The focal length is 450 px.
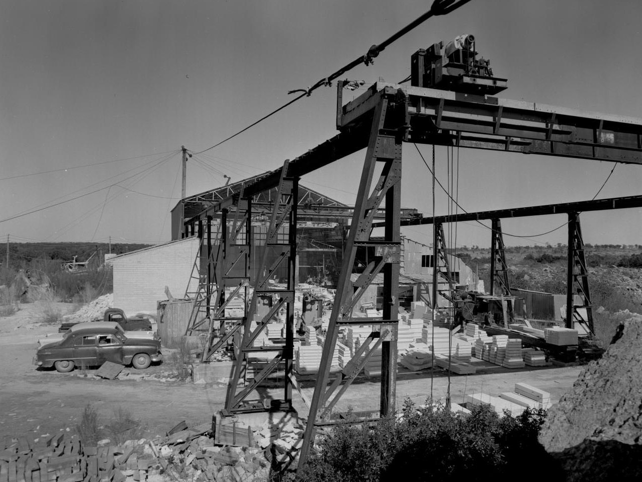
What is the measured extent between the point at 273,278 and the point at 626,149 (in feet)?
92.4

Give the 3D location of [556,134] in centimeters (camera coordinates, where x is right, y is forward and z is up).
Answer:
(408, 770, 185)

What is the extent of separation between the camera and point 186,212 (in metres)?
34.6

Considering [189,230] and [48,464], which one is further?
[189,230]

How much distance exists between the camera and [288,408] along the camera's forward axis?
1018cm

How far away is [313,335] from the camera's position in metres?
18.7

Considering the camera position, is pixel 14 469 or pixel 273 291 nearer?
pixel 14 469

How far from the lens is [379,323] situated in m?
6.76

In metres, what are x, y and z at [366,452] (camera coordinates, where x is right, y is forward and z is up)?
(0.60, 5.83, -2.77)

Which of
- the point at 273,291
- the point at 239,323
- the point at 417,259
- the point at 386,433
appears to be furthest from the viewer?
the point at 417,259

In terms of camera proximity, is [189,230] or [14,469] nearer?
[14,469]

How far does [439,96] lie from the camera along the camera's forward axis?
22.0 feet

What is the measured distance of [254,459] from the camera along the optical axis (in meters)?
8.39

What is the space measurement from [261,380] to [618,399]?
22.8ft

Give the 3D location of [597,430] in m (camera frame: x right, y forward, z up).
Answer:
(2.68, 4.28, -1.83)

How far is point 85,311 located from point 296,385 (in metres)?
22.7

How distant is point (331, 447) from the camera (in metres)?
6.18

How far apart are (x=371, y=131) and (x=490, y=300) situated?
1798 centimetres

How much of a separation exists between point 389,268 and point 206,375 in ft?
32.9

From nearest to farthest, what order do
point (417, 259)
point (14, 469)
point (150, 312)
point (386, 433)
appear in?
point (386, 433), point (14, 469), point (150, 312), point (417, 259)

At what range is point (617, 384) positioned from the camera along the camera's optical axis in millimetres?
4508

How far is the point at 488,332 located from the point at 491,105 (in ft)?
52.3

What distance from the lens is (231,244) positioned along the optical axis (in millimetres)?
15139
